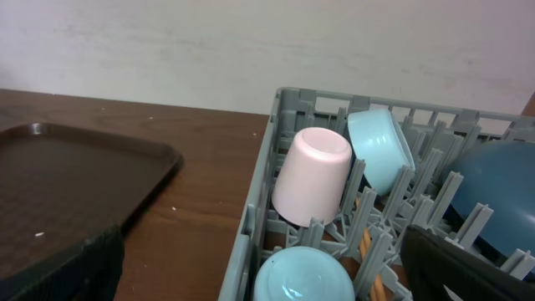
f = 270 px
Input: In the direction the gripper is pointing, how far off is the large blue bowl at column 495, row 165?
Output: 7.7 inches
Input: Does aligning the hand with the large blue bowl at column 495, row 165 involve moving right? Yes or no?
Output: yes
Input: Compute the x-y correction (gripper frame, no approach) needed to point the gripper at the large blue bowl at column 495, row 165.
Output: right by 10.1 inches; down by 2.8 inches
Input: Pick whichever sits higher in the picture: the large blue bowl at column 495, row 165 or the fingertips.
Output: the large blue bowl at column 495, row 165
